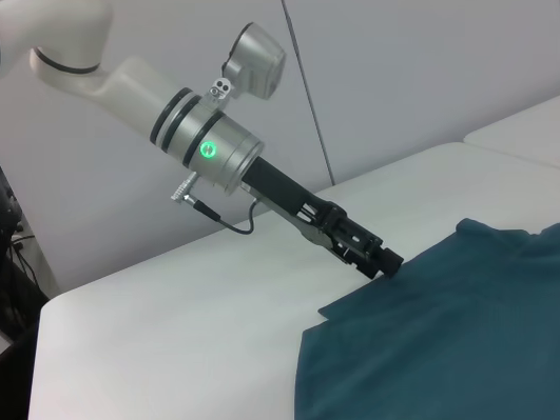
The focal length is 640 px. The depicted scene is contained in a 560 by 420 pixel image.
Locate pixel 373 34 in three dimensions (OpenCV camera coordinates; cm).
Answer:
(13.2, -24.7, 91.0)

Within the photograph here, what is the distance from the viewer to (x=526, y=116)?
3.081 feet

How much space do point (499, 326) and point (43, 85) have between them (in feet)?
1.96

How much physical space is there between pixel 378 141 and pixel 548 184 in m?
0.31

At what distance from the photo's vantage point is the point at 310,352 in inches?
20.45

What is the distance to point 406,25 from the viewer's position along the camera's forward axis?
36.25 inches

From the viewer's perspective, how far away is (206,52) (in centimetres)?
84.1

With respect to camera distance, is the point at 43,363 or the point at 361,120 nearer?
the point at 43,363

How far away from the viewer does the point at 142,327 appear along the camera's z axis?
26.46 inches

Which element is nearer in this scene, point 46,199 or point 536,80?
point 46,199

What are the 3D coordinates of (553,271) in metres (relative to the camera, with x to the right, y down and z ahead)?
(0.213, 0.048, 0.506)

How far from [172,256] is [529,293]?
0.49m

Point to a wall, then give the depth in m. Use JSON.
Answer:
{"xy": [400, 64], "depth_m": 0.936}

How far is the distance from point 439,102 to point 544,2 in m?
0.21

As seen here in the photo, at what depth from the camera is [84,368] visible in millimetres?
623

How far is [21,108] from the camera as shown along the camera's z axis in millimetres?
786

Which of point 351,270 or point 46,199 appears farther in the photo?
point 46,199

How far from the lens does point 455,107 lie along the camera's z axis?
98.5 cm
